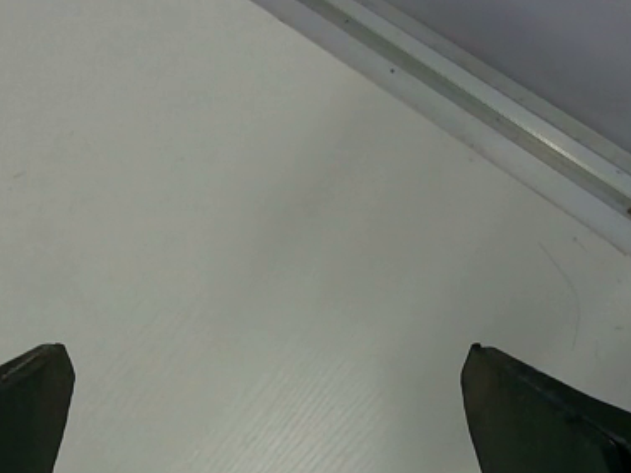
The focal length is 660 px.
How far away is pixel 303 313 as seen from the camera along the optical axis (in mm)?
352

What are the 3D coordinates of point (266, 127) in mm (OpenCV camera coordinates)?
(-28, -62, 380)

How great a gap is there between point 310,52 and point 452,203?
121 millimetres

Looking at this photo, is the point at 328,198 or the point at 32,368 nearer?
the point at 32,368

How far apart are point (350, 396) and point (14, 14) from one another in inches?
13.43

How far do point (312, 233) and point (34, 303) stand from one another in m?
0.177

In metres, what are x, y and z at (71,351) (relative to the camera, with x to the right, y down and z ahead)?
(-0.145, 0.068, 0.377)

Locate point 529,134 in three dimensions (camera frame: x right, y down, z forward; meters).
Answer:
(0.114, -0.054, 0.365)

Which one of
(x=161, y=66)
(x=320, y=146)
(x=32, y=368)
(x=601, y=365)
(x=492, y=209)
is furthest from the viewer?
(x=161, y=66)

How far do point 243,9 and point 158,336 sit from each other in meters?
0.202

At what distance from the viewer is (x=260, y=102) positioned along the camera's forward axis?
0.385 m

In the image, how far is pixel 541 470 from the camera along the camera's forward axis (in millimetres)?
105

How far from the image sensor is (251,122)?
0.383 m

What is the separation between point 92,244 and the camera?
1.276 feet

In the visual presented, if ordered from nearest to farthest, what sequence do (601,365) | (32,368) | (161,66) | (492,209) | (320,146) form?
(32,368) < (601,365) < (492,209) < (320,146) < (161,66)

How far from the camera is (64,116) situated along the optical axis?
1.357ft

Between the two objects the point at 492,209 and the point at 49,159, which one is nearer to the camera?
the point at 492,209

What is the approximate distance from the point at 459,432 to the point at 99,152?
0.864 feet

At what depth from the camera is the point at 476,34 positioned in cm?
38.3

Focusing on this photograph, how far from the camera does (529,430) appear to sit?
0.110m

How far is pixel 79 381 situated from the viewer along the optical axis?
37.2 centimetres

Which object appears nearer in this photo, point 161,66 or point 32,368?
point 32,368

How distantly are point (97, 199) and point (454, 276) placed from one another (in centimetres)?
21.4
